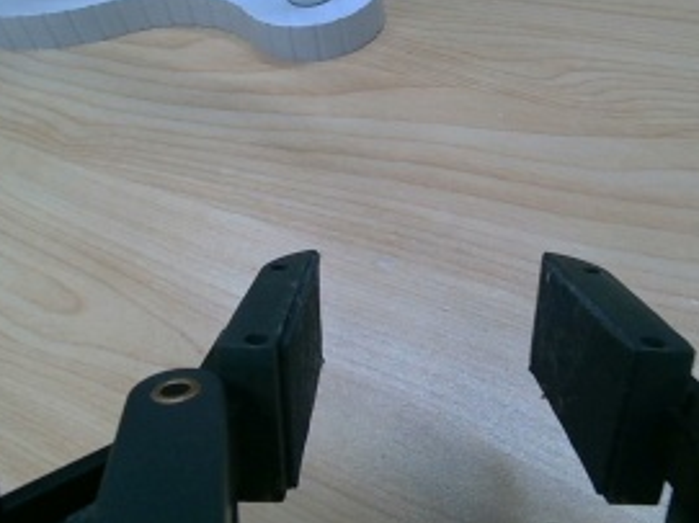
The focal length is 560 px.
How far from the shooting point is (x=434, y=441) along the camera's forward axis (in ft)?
0.411

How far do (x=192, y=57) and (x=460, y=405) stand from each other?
7.25 inches

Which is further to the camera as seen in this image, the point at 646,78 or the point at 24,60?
the point at 24,60

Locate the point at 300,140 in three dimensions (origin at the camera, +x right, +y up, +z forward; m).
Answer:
(-0.017, 0.042, 0.198)

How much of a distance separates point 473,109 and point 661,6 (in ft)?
0.350

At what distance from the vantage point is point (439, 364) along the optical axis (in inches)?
5.41

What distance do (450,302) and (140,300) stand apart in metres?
0.086

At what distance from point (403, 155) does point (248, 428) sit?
12.9 centimetres

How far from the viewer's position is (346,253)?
0.536 feet

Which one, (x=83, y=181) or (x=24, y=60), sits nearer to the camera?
(x=83, y=181)

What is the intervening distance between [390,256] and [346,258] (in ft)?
0.041

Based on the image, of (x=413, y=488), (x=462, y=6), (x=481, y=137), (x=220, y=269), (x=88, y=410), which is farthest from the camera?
(x=462, y=6)

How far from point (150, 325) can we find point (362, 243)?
0.063m

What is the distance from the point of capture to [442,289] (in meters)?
0.151

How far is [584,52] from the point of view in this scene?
0.214m

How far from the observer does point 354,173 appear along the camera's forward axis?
184 mm

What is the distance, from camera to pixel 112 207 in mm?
187

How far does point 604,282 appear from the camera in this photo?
0.277ft

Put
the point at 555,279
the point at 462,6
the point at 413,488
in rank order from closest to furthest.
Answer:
the point at 555,279 < the point at 413,488 < the point at 462,6

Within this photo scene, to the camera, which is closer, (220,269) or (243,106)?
(220,269)

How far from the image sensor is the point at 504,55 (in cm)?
21.7

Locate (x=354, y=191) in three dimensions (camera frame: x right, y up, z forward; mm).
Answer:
(2, 22, 179)

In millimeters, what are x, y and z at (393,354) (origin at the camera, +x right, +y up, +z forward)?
(11, -24, 141)
